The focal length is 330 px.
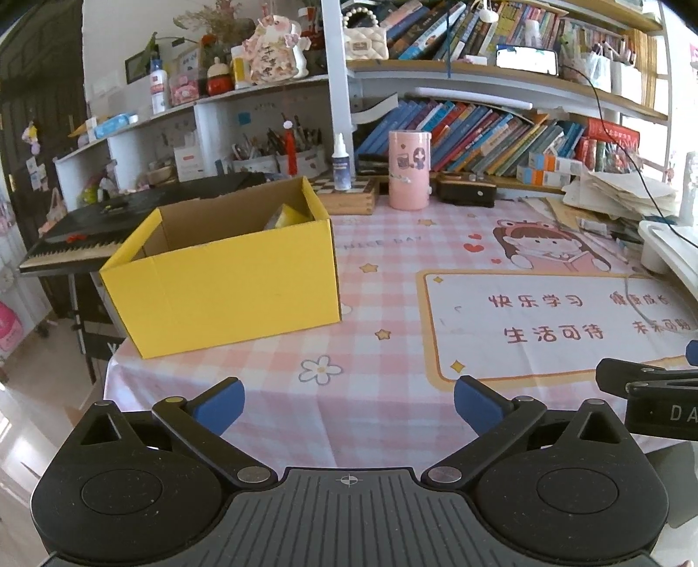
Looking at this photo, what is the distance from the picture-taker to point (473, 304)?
363 mm

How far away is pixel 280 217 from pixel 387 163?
0.450 meters

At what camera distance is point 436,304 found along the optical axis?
1.205ft

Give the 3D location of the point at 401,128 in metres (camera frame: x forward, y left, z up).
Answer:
(0.725, -0.125, 0.430)

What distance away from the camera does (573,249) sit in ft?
1.557

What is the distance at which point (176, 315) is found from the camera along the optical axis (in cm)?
28.9

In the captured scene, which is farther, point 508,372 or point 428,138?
point 428,138

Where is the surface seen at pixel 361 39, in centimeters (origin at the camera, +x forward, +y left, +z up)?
(55.1, -2.3, 58.0)

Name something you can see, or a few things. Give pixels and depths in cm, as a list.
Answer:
- small spray bottle (340,164): 59.4 cm
- keyboard (87,236): 69.8 cm
- pink cylinder (409,170): 59.1 cm
- pink checked desk mat (393,393): 26.7 cm
- open yellow cardboard box (227,279): 28.1 cm

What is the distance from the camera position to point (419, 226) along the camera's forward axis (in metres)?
0.566

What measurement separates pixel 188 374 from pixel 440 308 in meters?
0.281

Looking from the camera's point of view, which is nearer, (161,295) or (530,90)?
(161,295)

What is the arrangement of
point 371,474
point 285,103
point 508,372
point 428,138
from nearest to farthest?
point 371,474 < point 508,372 < point 428,138 < point 285,103

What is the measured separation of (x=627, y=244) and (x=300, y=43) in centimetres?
82.6

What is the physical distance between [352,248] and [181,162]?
72.0 cm

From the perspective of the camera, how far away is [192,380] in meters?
0.291

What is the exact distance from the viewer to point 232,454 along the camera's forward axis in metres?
0.066

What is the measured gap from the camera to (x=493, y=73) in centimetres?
57.3
